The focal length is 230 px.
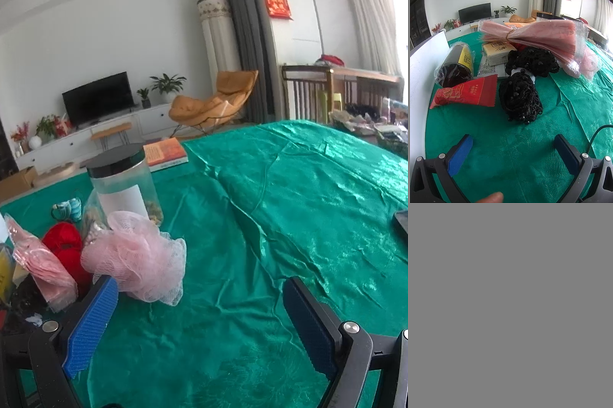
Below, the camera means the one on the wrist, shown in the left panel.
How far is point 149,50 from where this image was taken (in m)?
2.406

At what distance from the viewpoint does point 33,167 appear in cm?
239.5

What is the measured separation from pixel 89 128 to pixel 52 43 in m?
1.357

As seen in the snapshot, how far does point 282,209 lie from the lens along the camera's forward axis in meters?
0.324

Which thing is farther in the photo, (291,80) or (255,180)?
(291,80)

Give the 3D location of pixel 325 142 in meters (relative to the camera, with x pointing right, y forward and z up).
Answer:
(0.311, 0.533, 0.161)

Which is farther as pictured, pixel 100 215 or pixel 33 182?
pixel 33 182

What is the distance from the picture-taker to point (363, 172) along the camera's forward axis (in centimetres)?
37.9

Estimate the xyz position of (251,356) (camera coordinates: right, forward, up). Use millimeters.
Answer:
(40, 159, -124)

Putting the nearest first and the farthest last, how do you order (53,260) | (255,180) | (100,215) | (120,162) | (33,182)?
(53,260)
(120,162)
(100,215)
(255,180)
(33,182)

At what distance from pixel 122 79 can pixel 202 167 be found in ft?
8.690

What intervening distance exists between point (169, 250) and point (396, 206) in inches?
13.64

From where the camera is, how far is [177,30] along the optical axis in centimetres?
236.4

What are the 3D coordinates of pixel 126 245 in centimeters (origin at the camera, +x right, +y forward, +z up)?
(-7.0, 20.2, -3.8)

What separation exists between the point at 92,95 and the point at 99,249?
115.37 inches

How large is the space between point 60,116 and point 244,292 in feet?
10.346

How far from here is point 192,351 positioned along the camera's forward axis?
17.2 cm

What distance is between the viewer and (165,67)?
2.558m

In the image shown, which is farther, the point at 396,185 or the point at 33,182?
the point at 33,182

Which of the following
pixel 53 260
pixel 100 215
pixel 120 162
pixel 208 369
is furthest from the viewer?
pixel 100 215

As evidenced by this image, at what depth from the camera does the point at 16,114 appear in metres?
2.204

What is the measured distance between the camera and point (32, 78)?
2.090m

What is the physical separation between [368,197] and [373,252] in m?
0.128
